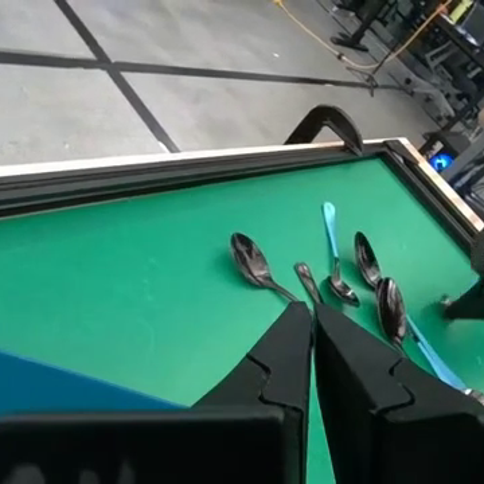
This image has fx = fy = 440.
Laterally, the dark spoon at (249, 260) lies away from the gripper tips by 3 cm left.
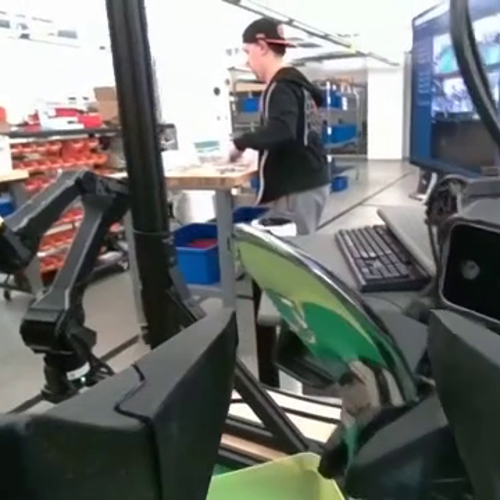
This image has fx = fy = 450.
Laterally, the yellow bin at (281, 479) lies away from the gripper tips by 2 cm left.
